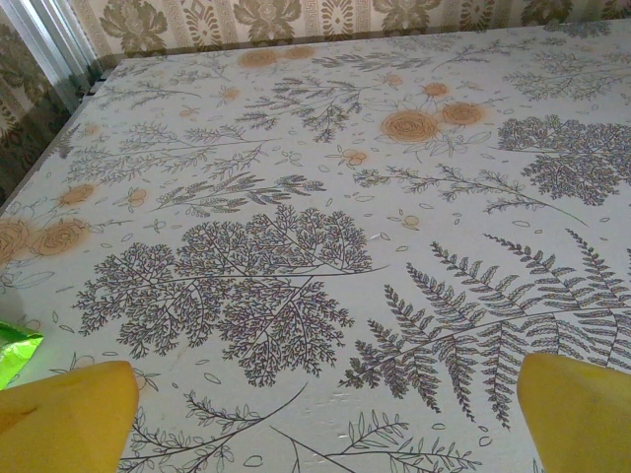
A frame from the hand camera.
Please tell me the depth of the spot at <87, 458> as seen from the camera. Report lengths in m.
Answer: 0.077 m
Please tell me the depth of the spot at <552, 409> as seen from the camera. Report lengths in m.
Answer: 0.081 m
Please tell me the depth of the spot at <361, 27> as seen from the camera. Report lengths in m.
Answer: 0.399 m
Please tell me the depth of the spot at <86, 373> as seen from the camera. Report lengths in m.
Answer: 0.083 m
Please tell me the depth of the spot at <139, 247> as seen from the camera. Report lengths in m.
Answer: 0.223 m
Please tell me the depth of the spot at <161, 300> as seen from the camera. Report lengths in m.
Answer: 0.198 m
